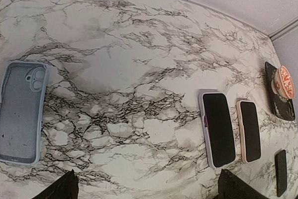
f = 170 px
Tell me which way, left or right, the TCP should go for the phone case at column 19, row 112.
left

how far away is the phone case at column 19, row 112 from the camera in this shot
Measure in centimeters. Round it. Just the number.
19

